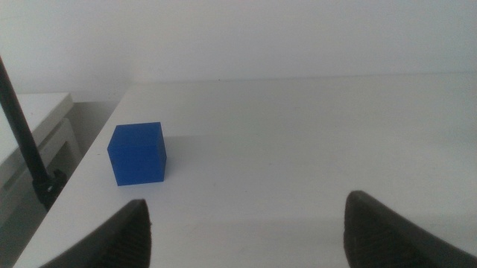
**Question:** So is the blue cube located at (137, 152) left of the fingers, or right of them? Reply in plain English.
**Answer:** From the hand's current position, the blue cube located at (137, 152) is to the left.

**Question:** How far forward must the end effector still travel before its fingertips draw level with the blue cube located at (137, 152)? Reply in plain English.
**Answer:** The forward offset of the blue cube located at (137, 152) from the gripper's fingertips along the tool axis is 23.3 cm.

